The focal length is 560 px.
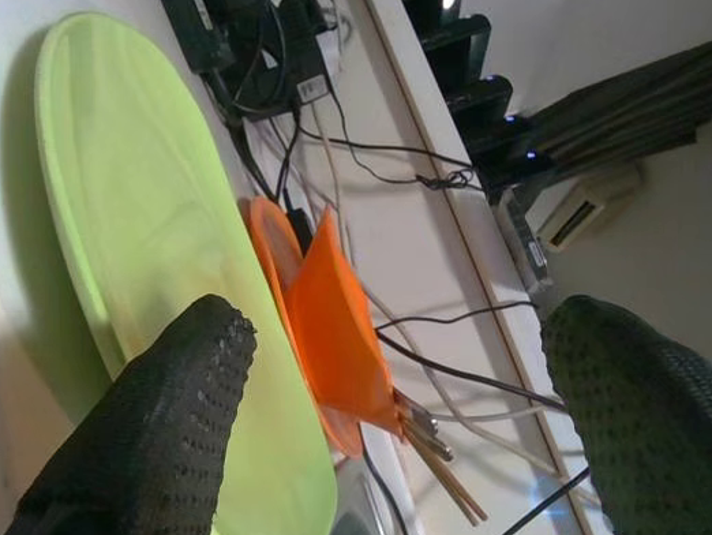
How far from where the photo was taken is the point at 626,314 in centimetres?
8.7

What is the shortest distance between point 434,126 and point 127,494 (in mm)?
683

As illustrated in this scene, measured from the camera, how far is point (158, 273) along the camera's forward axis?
19.1 centimetres

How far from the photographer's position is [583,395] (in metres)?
0.09

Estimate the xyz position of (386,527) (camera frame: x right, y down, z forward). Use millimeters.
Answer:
(33, 282, 585)

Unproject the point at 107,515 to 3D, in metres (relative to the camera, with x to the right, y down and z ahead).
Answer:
(-0.025, 0.025, 0.054)

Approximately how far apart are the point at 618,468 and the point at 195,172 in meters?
0.25

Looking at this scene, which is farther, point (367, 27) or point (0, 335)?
point (367, 27)

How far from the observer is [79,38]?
0.574 feet

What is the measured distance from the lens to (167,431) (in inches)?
2.55

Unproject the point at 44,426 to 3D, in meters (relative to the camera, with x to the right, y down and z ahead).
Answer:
(-0.066, 0.034, 0.115)

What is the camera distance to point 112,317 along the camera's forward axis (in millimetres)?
120

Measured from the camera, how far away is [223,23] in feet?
1.47

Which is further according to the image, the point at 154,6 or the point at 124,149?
the point at 154,6

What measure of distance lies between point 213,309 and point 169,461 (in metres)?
0.03

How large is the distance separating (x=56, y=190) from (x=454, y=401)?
567 mm

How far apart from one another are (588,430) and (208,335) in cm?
6.2

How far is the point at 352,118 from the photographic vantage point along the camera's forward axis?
0.73 metres

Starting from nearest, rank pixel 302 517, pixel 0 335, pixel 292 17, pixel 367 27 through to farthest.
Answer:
pixel 0 335 → pixel 302 517 → pixel 292 17 → pixel 367 27

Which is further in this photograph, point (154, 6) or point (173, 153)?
point (154, 6)

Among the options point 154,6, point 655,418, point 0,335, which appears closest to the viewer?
point 655,418

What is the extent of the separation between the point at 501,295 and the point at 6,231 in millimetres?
571

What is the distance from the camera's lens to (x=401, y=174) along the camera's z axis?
2.332ft
